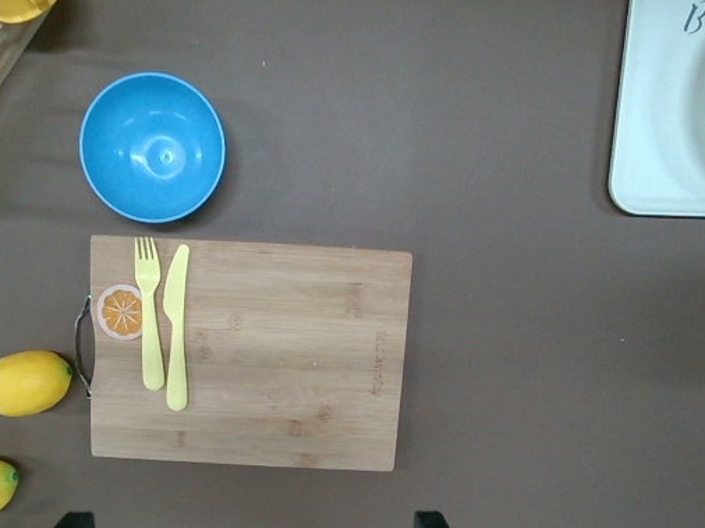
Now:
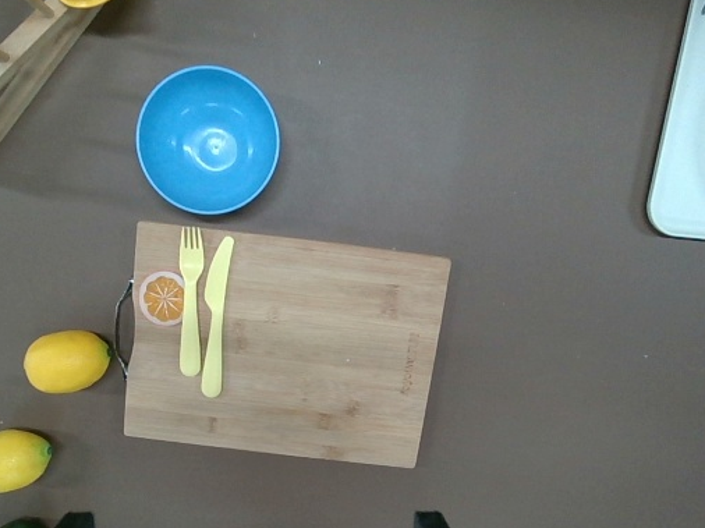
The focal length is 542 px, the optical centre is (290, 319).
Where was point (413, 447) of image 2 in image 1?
[389, 450]
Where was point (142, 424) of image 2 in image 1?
[110, 443]
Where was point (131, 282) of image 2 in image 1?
[89, 297]
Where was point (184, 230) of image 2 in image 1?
[137, 241]
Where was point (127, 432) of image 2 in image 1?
[95, 452]
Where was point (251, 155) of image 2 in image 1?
[199, 160]
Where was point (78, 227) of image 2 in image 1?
[32, 246]
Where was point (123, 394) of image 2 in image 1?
[88, 413]
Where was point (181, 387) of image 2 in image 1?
[147, 402]
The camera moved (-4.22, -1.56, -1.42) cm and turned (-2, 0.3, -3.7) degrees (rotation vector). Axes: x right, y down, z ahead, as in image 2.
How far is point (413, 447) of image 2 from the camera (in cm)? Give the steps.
In image 1: (389, 450)
Lens distortion: small
Corrected for the turn = (389, 450) rotated by (2, -0.3, 3.7) degrees = (377, 436)
Shift in x = 377 − 413 = -36 px
Pixels from centre = 377 − 290 = 87 px
Depth = (focal length × move right − pixels from centre × move ahead) / shift = (542 × (-4.22) − 87 × (-1.42)) / (-36) = (-2287.24 − (-123.54)) / (-36) = -2163.7 / (-36) = 60.1 cm
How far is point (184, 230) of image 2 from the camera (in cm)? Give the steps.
In image 1: (137, 241)
Lens distortion: small
Corrected for the turn = (137, 241) rotated by (2, -0.3, 3.7) degrees = (139, 212)
Shift in x = 139 − 184 = -45 px
Pixels from centre = 139 − 290 = -151 px
Depth = (focal length × move right − pixels from centre × move ahead) / shift = (542 × (-4.22) − (-151) × (-1.42)) / (-45) = (-2287.24 − 214.42) / (-45) = -2501.66 / (-45) = 55.6 cm
